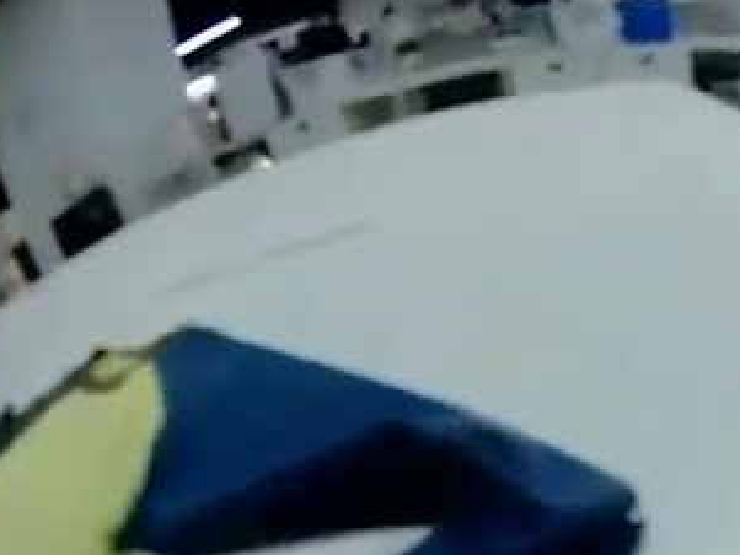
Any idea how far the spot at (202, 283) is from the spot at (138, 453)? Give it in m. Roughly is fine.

0.28

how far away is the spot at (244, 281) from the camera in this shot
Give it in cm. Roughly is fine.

48

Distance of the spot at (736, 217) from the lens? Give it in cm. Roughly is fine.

28

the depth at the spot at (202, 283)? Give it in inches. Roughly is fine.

21

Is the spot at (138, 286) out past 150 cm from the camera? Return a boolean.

False

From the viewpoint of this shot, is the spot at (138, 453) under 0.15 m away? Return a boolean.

False

